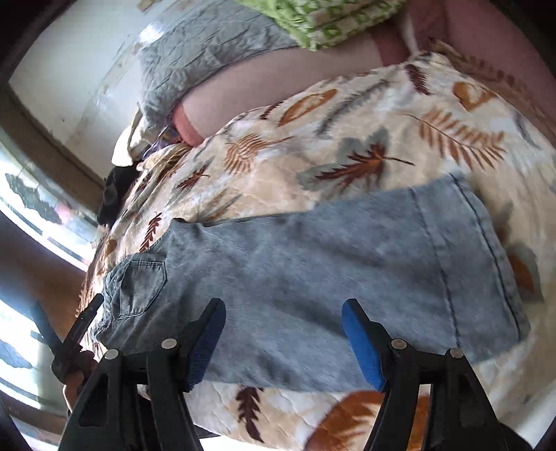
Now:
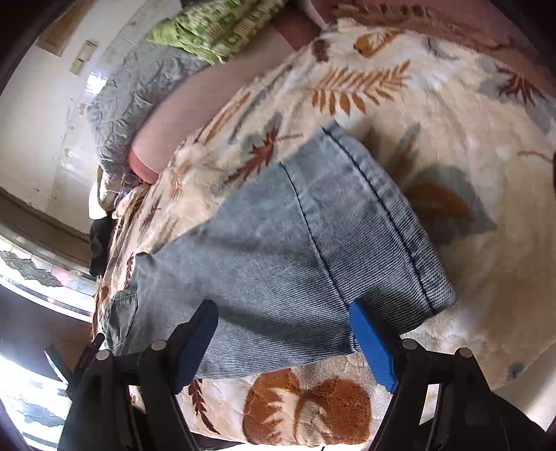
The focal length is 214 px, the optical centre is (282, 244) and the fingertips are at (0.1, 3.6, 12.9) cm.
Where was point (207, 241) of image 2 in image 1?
[306, 239]
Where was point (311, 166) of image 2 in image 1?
[440, 205]
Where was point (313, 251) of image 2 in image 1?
[440, 283]
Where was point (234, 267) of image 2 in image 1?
[353, 279]
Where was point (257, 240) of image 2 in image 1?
[381, 258]
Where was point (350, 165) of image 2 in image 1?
[474, 220]
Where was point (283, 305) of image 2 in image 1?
[404, 324]
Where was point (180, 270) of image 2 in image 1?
[251, 258]
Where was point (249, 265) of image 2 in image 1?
[374, 281]
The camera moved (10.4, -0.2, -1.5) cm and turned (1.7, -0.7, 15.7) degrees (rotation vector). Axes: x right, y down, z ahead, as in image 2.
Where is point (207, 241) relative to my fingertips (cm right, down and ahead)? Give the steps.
In image 1: (306, 239)
Lens distortion: small
Without the rotation = (306, 239) rotated by (-1.7, 0.7, -15.7) degrees = (307, 239)
Disparity in x = 307 - 207 = 100 px
Pixels from centre = 307 - 282 = 25 px
Depth = (focal length * move right - pixels from centre * move ahead) / disparity = (214 * 10.4 - 25 * (-1.5)) / 100 = (2225.6 - (-37.5)) / 100 = 2263.1 / 100 = 22.6 cm
Right of the camera: about -8.2 cm
Down from the camera: about -0.4 cm
Offset = (right, down, depth) - fingertips = (-8.2, -0.4, 22.6) - (0.1, 3.6, 12.9) = (-8.3, -4.0, 9.7) cm
Would closing now pinch that exact spot? no
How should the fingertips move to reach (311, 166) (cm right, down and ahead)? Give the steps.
In image 1: (440, 205)
Lens distortion: too large to triangulate
Depth by eye: about 16.1 cm
Right of the camera: about 2.4 cm
Down from the camera: about -6.3 cm
Offset = (right, down, depth) - fingertips = (2.4, -6.3, 16.1) - (0.1, 3.6, 12.9) = (2.3, -9.9, 3.2) cm
Would closing now pinch that exact spot? no
